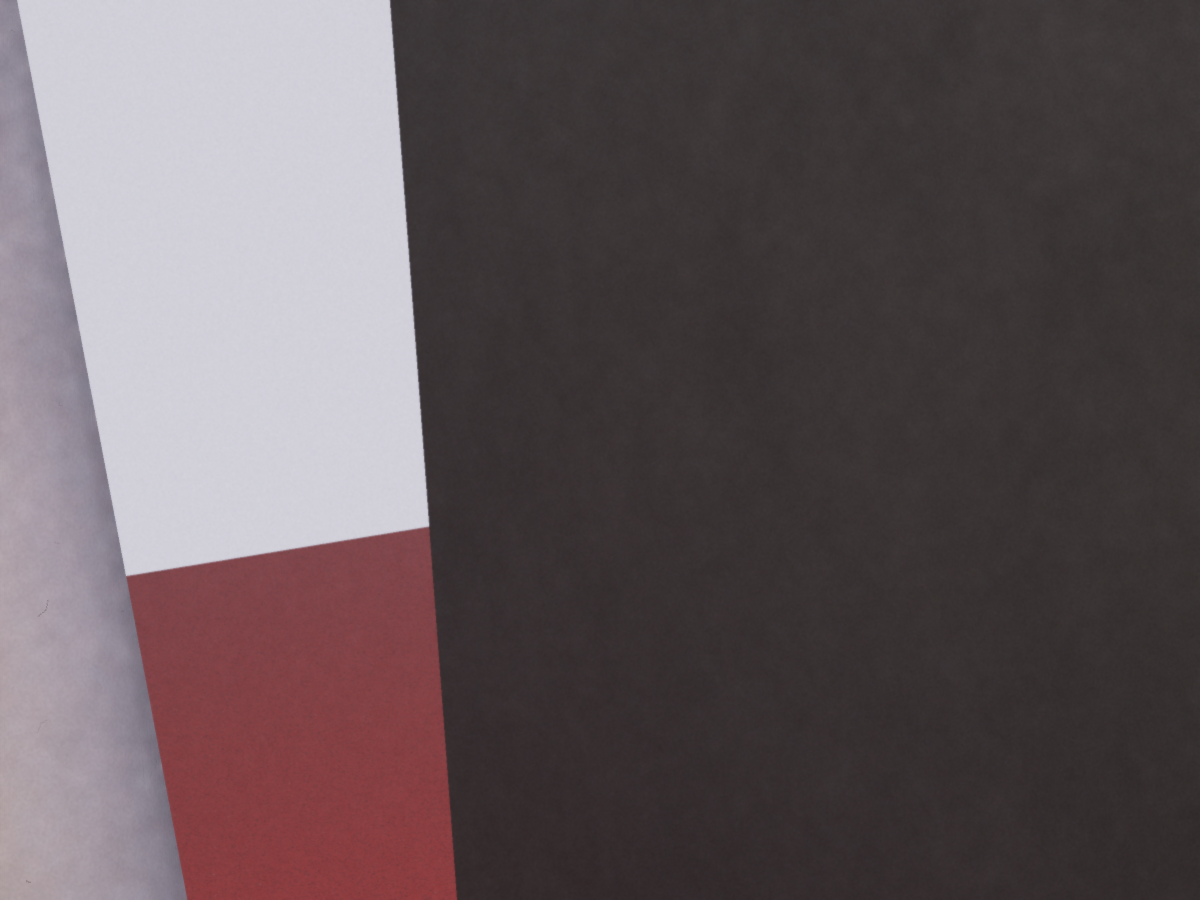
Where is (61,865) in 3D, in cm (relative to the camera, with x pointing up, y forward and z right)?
(-7.7, 48.1, -9.9)

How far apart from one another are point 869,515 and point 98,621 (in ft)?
1.122

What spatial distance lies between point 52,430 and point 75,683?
47 millimetres

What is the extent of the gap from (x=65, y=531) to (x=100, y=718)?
0.036 meters

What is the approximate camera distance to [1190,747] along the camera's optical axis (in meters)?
0.661

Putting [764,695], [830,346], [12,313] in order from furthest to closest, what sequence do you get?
[764,695] → [830,346] → [12,313]

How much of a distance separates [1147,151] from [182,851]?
312.1 centimetres

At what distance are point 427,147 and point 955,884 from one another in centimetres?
40.7

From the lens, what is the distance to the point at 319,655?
15.190ft

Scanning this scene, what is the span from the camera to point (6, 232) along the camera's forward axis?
478mm

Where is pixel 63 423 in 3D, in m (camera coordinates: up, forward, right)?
(0.005, 0.486, -0.100)

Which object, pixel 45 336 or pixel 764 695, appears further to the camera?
pixel 764 695

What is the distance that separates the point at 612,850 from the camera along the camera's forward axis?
97.6 cm

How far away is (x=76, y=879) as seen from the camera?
48.2cm

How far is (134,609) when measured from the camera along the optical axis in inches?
199.44

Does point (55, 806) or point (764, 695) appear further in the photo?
point (764, 695)

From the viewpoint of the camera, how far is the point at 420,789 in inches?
150.67

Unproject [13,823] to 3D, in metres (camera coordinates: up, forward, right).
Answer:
(-0.069, 0.478, -0.108)

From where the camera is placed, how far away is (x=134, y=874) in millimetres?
491

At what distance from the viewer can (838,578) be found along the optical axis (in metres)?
0.803

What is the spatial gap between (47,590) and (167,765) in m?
3.619

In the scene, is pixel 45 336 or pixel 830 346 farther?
pixel 830 346

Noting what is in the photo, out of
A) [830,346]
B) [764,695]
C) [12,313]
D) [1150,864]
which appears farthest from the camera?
[764,695]
